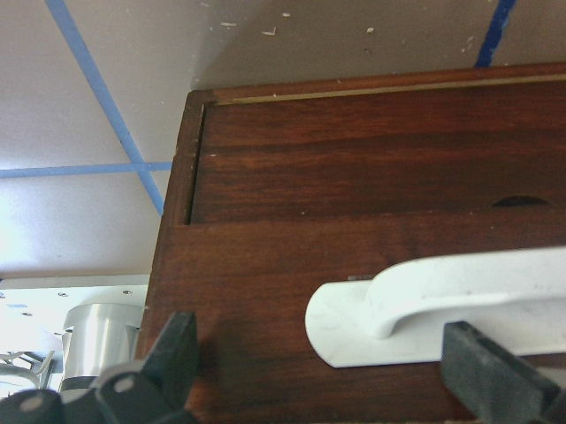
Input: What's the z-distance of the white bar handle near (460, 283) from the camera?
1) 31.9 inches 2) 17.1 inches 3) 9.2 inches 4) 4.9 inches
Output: 4) 4.9 inches
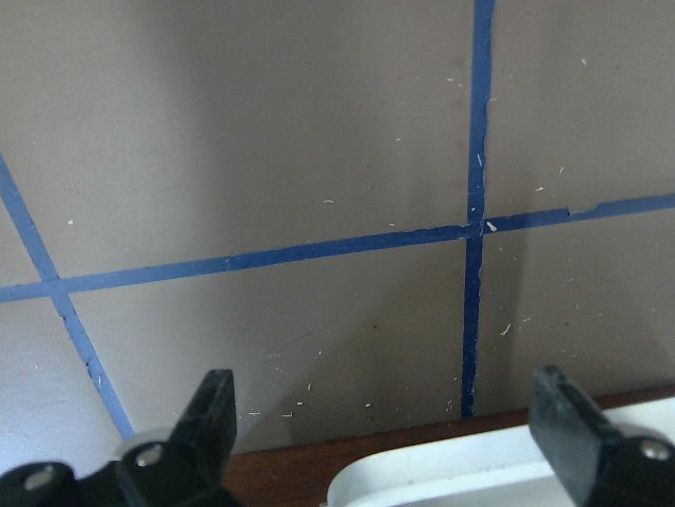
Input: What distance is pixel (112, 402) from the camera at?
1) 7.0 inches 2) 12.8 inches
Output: 2) 12.8 inches
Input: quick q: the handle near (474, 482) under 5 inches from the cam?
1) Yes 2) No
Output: 2) No
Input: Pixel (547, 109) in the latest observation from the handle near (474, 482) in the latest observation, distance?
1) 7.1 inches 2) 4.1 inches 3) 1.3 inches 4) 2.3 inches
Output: 1) 7.1 inches
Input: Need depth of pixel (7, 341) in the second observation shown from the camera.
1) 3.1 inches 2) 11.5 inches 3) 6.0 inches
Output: 2) 11.5 inches
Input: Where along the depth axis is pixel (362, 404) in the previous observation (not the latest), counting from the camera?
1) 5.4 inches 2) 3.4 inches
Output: 1) 5.4 inches
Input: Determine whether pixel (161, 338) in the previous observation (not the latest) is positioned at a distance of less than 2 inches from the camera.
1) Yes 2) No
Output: 2) No
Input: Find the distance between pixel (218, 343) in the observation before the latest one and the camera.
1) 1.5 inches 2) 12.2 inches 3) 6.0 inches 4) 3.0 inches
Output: 3) 6.0 inches
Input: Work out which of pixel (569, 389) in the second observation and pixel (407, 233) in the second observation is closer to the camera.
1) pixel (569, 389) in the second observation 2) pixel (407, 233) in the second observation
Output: 1) pixel (569, 389) in the second observation
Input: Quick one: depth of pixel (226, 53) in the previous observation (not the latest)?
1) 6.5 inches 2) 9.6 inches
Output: 2) 9.6 inches
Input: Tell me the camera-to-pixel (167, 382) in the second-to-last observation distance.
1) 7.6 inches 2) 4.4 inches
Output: 2) 4.4 inches
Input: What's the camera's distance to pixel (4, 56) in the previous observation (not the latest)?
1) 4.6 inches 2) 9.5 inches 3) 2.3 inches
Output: 2) 9.5 inches
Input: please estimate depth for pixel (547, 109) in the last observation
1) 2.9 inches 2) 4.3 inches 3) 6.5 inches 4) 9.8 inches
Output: 4) 9.8 inches
